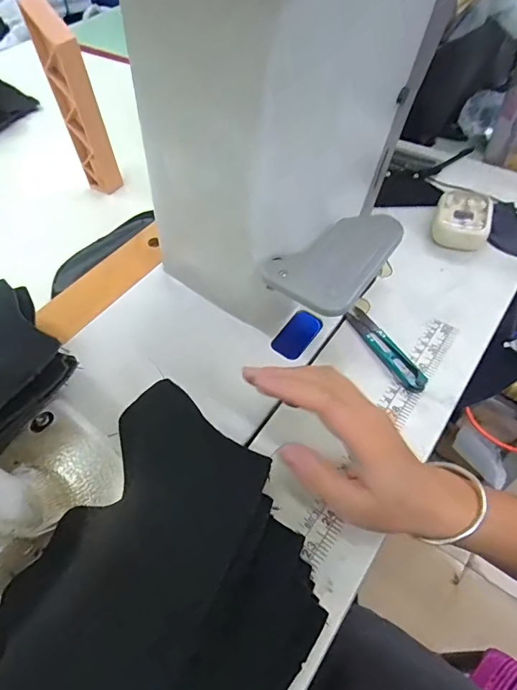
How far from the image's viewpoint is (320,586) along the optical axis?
283 mm

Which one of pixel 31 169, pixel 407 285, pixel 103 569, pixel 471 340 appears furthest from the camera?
pixel 31 169

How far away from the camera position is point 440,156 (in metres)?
0.544

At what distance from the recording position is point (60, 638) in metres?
0.218

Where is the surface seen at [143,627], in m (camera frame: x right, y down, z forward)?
(-0.061, 0.151, 0.232)

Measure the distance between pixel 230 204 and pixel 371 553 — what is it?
0.252 m

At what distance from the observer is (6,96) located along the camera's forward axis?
742 mm

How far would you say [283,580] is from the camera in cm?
25.4

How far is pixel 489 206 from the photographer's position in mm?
453

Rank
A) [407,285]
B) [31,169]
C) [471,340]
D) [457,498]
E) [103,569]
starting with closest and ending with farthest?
[103,569] < [457,498] < [471,340] < [407,285] < [31,169]

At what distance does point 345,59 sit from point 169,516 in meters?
0.335

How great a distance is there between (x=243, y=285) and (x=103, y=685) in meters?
0.266

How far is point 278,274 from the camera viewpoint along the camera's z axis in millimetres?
311

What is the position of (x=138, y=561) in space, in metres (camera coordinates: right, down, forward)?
(-0.069, 0.124, 0.249)

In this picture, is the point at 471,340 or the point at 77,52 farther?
the point at 77,52

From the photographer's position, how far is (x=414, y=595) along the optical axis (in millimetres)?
814

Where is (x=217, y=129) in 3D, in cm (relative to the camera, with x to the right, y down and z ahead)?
(-2.5, -13.0, 26.3)

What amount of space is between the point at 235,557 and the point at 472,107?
0.701 m

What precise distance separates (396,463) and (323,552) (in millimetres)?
85

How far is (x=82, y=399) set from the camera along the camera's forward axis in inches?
13.62

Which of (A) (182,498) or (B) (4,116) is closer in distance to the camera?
(A) (182,498)

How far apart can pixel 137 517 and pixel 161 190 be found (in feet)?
0.759

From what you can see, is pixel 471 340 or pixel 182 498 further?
pixel 471 340
